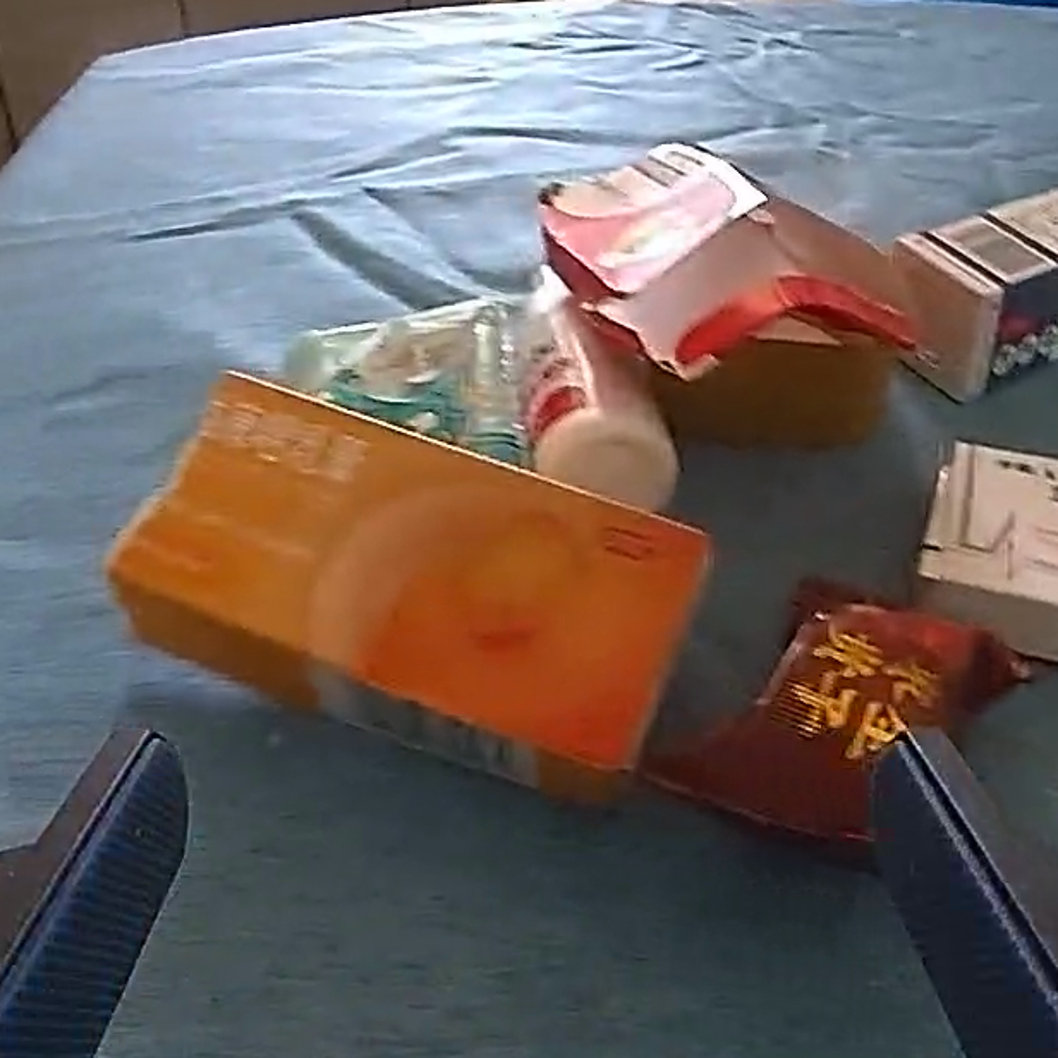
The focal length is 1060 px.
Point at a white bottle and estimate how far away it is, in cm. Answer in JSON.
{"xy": [589, 413], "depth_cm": 21.6}
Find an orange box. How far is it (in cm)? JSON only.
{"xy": [466, 607], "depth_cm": 17.6}
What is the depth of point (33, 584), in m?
0.220
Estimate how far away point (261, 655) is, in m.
0.181
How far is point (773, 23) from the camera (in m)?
0.545
